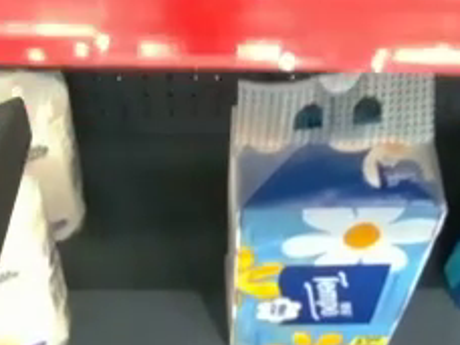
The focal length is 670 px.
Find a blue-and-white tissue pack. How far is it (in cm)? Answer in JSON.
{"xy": [335, 168], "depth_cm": 43.7}
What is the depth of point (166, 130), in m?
0.721
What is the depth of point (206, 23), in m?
0.225
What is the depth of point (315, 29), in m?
0.229
